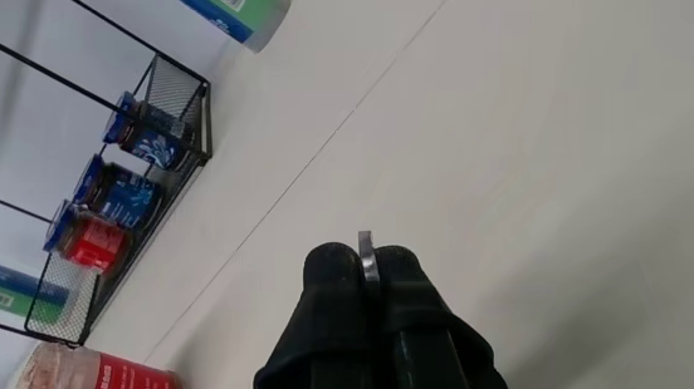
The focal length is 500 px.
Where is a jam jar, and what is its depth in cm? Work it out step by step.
Position in the image: (121, 196)
Opposite edges: (105, 219), (129, 170)
Apparent size = sqrt((129 - 105)^2 + (219 - 170)^2) = 55 px
True size: about 5.6 cm
Depth = focal length * true size / apparent size = 500 * 5.6 / 55 = 50.9 cm
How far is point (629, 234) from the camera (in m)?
0.122
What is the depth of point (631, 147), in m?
0.133
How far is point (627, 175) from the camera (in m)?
0.130
